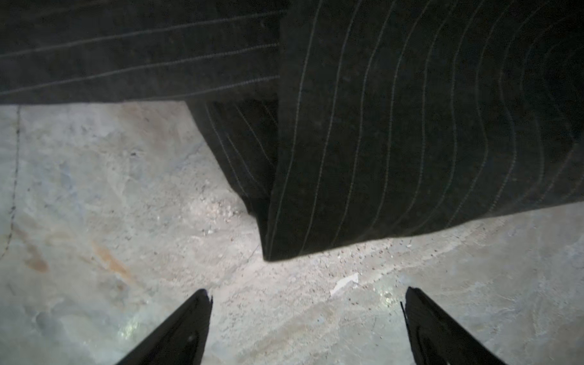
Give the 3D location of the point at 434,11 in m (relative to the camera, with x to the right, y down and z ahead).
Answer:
(0.050, -0.056, 0.072)

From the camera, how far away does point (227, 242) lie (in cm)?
13.3

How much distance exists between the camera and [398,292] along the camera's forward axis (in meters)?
0.144

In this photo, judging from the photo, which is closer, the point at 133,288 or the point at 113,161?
the point at 113,161

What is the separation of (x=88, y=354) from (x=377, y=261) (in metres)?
0.206

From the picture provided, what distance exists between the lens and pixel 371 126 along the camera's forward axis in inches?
3.04

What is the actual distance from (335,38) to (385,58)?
0.019 meters

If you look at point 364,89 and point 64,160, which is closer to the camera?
point 364,89

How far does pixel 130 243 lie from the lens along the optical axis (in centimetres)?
13.4

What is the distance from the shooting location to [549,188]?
0.076 metres

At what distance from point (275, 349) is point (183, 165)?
13.5 centimetres

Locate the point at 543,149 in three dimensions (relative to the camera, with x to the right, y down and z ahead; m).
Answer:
(0.091, -0.011, 0.072)

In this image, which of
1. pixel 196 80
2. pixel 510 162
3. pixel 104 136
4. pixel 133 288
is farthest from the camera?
pixel 133 288

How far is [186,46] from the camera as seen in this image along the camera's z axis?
88mm

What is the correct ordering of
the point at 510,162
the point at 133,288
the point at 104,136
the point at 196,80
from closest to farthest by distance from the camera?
the point at 510,162 < the point at 196,80 < the point at 104,136 < the point at 133,288

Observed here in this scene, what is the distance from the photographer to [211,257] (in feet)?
0.447

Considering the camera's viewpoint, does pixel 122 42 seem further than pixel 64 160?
No

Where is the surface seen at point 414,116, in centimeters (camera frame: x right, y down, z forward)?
(4.6, -2.3, 7.7)

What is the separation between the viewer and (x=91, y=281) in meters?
0.142

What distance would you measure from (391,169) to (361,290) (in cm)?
9.9

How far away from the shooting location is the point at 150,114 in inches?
4.37

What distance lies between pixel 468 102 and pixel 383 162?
0.131 feet
